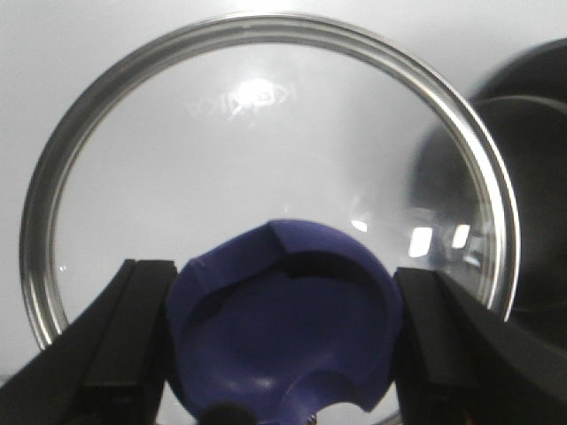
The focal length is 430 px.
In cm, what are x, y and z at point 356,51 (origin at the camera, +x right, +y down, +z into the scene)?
(2.6, -5.2, 16.0)

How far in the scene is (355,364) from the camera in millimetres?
92

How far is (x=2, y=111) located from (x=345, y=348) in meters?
0.329

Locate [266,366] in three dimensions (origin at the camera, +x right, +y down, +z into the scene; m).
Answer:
(-0.004, 0.038, 0.094)

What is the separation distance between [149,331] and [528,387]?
2.63 inches

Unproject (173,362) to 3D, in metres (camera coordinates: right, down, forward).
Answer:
(-0.023, 0.035, 0.090)

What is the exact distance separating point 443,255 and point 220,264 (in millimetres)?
180

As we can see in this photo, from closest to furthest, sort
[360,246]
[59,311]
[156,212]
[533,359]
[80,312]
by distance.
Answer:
[533,359] < [360,246] < [59,311] < [80,312] < [156,212]

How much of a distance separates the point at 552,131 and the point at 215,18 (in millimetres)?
184

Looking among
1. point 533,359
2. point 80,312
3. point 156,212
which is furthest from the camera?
point 156,212

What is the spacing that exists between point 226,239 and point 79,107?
183 millimetres

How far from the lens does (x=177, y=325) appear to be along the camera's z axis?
0.293 ft

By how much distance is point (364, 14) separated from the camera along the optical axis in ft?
1.092

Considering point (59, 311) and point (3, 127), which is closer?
point (59, 311)

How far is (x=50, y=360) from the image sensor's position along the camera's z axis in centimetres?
7.5

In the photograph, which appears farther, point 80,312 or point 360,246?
point 80,312

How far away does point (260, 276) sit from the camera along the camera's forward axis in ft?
0.306

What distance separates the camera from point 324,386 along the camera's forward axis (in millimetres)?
91

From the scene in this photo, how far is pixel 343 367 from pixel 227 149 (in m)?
0.241

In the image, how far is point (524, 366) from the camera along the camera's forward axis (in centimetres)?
7.2

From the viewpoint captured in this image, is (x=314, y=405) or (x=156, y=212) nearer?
(x=314, y=405)

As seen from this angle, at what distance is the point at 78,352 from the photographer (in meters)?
0.077

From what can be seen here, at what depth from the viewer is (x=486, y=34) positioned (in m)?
0.328
